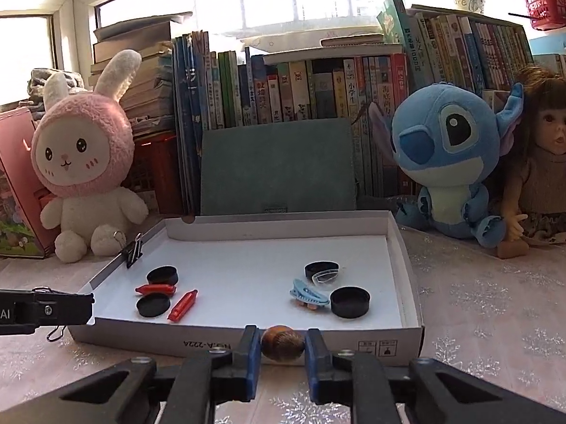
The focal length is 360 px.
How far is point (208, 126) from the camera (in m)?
0.510
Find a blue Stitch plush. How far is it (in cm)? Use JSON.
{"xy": [446, 138], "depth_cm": 33.5}
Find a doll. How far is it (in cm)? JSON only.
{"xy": [547, 181], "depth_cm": 34.7}
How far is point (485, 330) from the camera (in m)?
0.250
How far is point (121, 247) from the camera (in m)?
0.457
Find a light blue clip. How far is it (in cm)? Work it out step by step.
Position in the image: (303, 293)
Edge pixels: (293, 286), (323, 306)
Size in the image = √((323 − 293)² + (306 − 286)²) = 36 px
Real size ≈ 3.2 cm
Depth = focal length × real size / size in the image = 360 × 3.2 / 36 = 32.0 cm
